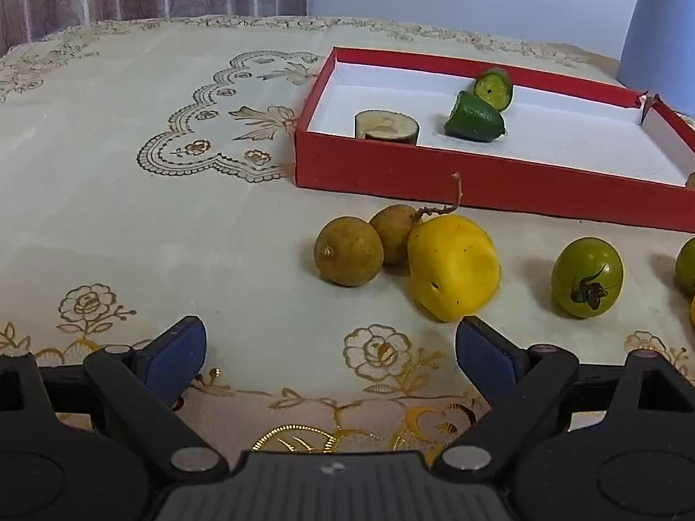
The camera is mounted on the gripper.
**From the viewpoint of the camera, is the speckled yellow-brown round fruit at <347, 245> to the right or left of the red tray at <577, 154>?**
left

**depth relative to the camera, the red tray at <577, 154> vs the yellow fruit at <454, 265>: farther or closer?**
farther

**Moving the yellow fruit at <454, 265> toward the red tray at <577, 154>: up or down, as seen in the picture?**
up

